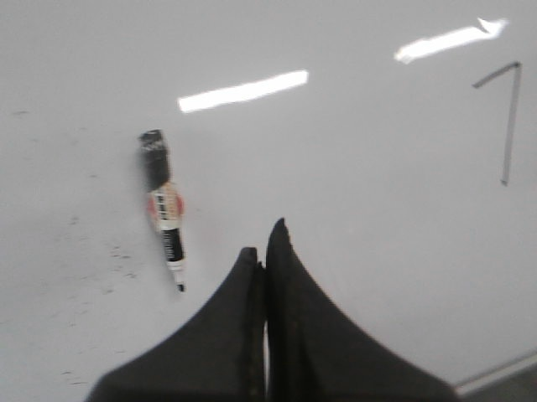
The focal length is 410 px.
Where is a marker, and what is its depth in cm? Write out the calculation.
Pixel: (164, 204)
Edge pixels: (150, 212), (183, 208)
Apparent size = √((183 - 150)² + (212 - 208)²) = 33 px
Real size ≈ 2.8 cm
Distance from the camera = focal length × real size / apparent size = 410 × 2.8 / 33 = 34.8 cm
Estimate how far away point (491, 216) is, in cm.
44.6
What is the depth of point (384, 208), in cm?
41.4
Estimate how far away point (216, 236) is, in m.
0.38
